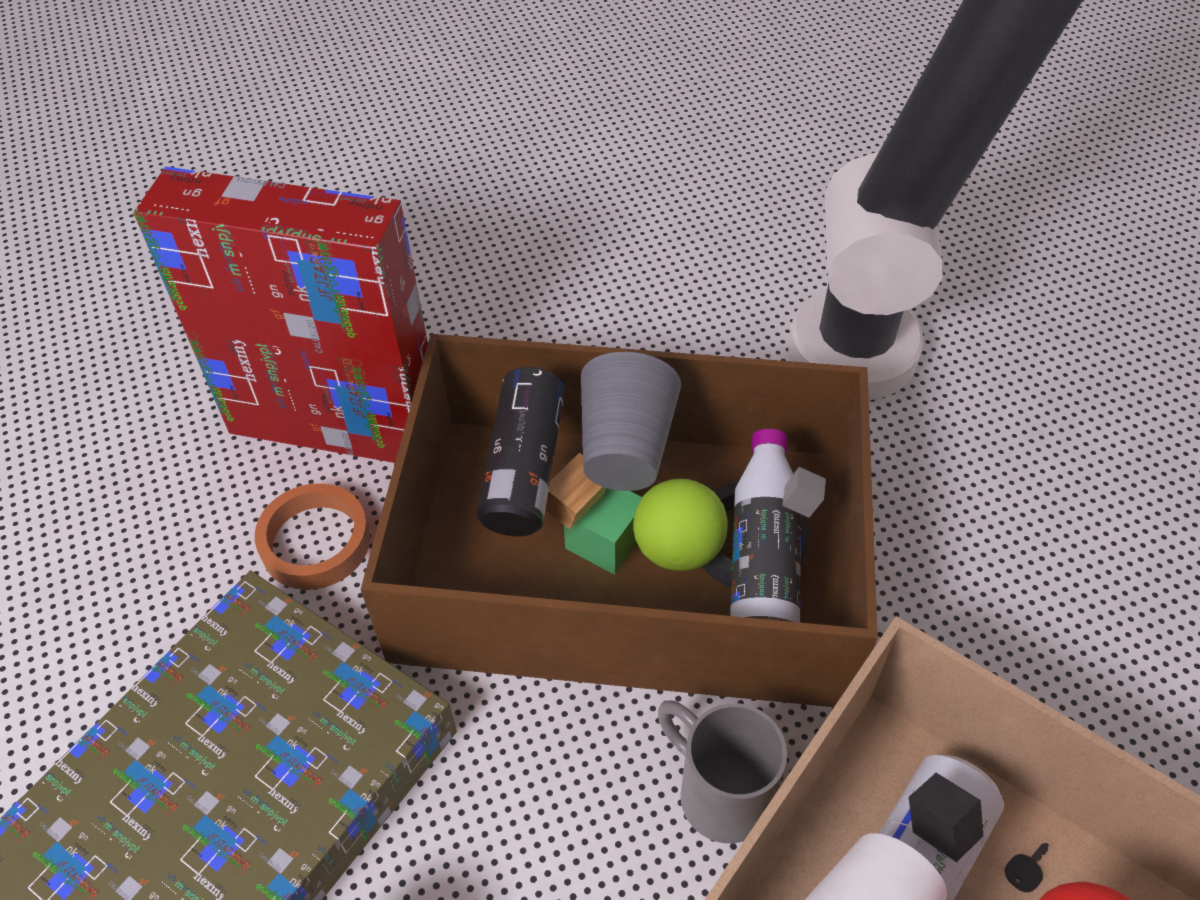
Question: Let me know the depth of the can at (521, 452). Report lengths in inches. Roughly is fine. Number only.
Answer: 36

Question: Let me check the distance from the key at (1026, 870) to the can at (521, 452). Report lengths in inches. Roughly is fine. Number only.
Answer: 19

Question: Is the key at (1026, 870) at less than 80 inches from the camera?
Answer: Yes

Question: how about the block at (946, 816), is it farther than 14 inches from the camera
Answer: Yes

